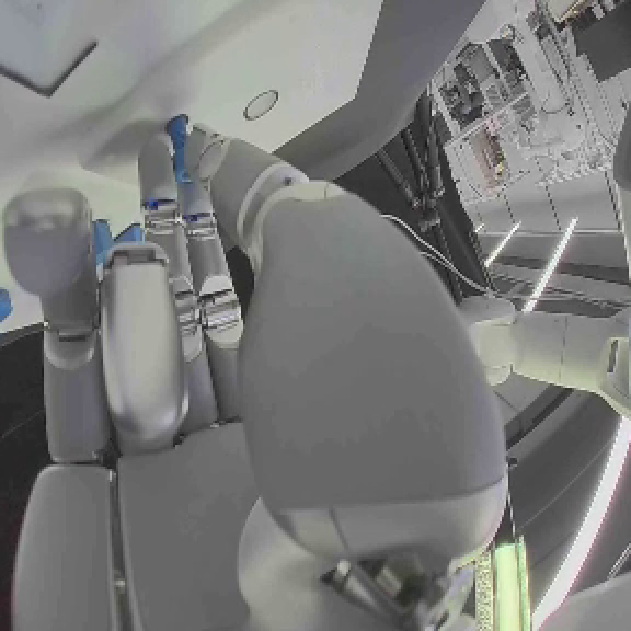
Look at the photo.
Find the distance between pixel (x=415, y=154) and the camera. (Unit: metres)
Approximately 0.691 metres.
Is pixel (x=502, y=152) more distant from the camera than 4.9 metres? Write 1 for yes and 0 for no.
0
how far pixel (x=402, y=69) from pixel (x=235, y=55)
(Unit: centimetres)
Approximately 21.3 centimetres.
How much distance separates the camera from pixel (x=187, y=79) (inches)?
Approximately 3.5 inches.
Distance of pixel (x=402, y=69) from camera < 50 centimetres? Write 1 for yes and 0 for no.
1
